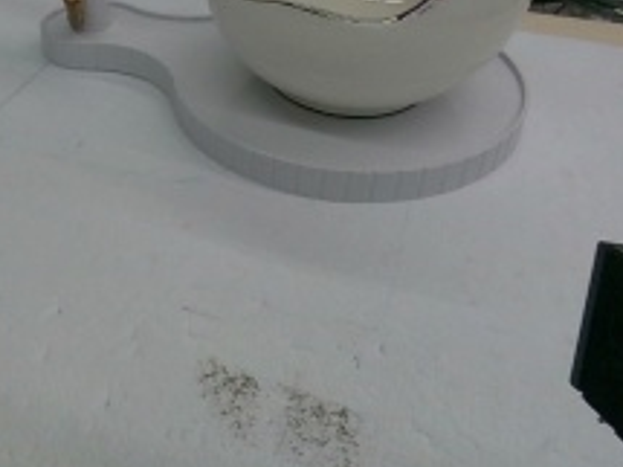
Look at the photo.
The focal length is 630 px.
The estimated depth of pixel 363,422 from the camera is 188 millimetres.
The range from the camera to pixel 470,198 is 270 millimetres.
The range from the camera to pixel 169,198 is 252 millimetres.
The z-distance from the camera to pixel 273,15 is 233 millimetres.
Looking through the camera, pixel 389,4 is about 312 millimetres away.
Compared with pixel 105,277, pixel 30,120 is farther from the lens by 68 millimetres.
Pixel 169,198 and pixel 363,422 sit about 119 millimetres from each other.
